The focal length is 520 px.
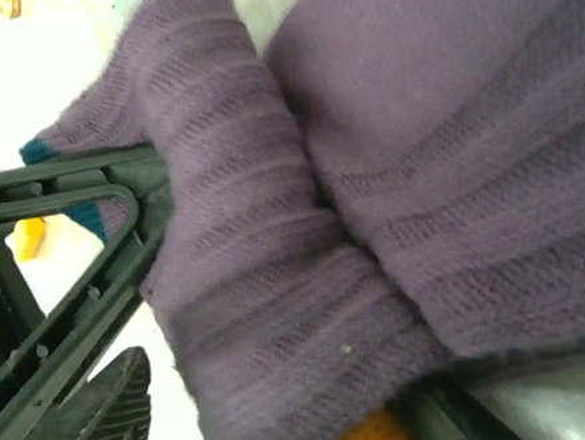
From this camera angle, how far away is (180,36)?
0.295ft

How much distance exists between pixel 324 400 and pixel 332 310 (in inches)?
0.50

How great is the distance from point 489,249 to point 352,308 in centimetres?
2.1

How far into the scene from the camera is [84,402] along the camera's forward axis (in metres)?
0.075

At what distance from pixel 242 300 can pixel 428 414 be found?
0.034 meters

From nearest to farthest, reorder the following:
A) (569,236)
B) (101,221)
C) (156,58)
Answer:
1. (569,236)
2. (156,58)
3. (101,221)

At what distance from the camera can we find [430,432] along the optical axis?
87 mm

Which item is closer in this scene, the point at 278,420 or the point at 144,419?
the point at 278,420

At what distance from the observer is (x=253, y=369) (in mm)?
80

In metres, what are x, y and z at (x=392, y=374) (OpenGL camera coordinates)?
(0.014, -0.022, -0.078)

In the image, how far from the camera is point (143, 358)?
0.098 meters

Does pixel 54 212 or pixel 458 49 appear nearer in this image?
pixel 458 49

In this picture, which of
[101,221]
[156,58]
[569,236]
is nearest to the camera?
[569,236]

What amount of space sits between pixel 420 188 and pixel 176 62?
0.154ft

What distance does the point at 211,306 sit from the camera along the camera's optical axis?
84 millimetres

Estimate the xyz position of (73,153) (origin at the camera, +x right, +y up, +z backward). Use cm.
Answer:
(-4.8, 1.5, -11.1)

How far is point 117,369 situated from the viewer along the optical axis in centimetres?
8.9

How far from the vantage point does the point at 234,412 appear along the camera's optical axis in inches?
3.14

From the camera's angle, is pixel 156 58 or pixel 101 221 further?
pixel 101 221

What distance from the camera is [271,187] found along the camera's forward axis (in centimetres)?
8.4

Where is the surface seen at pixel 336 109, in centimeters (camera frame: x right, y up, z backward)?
(0.8, 2.0, -9.5)

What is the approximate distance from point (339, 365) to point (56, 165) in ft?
0.238

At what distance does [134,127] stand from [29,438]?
0.061 meters
